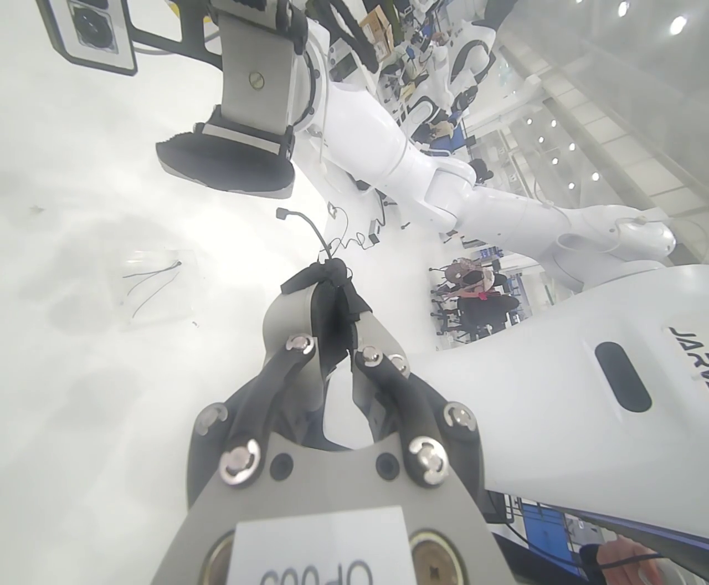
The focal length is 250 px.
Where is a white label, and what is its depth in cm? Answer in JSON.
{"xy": [360, 547], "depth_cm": 4.7}
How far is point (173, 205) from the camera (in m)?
0.40
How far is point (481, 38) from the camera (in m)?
1.66
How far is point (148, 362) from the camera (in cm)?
32.4
